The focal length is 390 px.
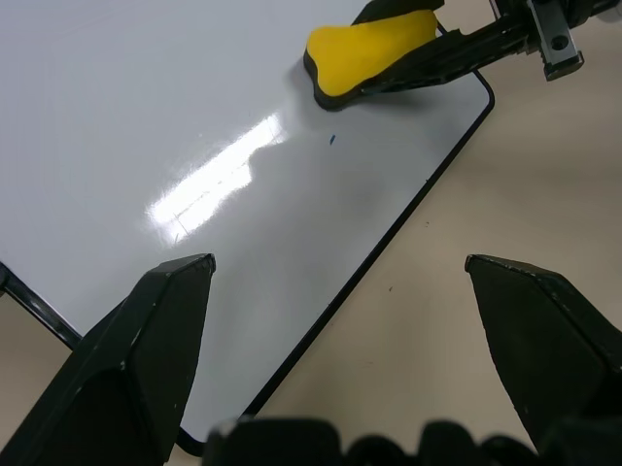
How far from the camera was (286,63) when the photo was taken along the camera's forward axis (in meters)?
0.19

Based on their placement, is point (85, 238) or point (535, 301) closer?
point (535, 301)

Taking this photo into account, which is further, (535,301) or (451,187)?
(451,187)

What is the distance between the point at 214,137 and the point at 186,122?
13 mm

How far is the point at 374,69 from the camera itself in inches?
7.21

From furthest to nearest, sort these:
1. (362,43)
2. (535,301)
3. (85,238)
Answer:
(362,43), (85,238), (535,301)

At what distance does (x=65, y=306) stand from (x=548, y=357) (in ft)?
0.43

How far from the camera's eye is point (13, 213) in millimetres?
120

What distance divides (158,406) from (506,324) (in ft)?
0.24

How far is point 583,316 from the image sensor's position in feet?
0.22

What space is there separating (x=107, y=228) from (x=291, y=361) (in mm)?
85

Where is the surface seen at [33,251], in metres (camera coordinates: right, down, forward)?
(-0.087, 0.006, 0.119)

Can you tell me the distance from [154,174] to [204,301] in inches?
2.82

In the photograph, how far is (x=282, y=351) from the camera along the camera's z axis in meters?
0.15

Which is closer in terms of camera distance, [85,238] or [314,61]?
[85,238]

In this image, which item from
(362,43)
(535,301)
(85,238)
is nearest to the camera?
(535,301)

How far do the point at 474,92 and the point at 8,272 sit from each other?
0.26 meters

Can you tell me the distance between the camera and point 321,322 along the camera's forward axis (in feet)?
0.54

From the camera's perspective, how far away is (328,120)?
0.19 metres

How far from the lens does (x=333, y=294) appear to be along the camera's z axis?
17.0cm

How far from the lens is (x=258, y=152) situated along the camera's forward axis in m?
0.17

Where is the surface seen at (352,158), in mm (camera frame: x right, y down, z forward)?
(21, -38, 194)

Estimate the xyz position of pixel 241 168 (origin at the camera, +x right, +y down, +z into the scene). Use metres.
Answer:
(-0.030, -0.028, 0.165)
